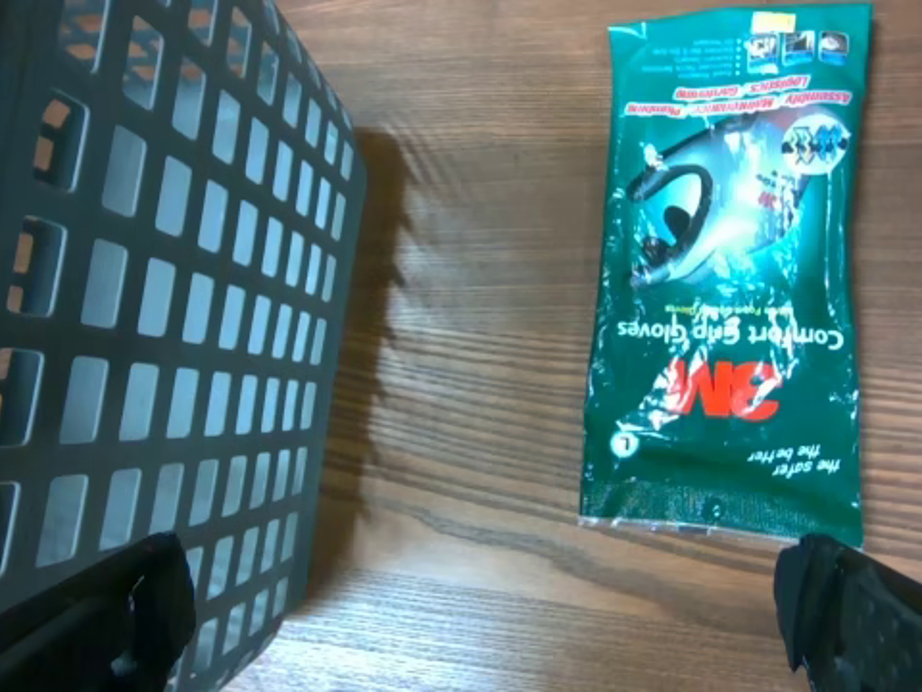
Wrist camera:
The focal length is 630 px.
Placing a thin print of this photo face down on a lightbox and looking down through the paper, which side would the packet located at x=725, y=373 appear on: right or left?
left
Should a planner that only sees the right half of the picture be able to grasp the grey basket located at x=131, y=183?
no
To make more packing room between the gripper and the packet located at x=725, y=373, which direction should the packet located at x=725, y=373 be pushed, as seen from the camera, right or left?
right
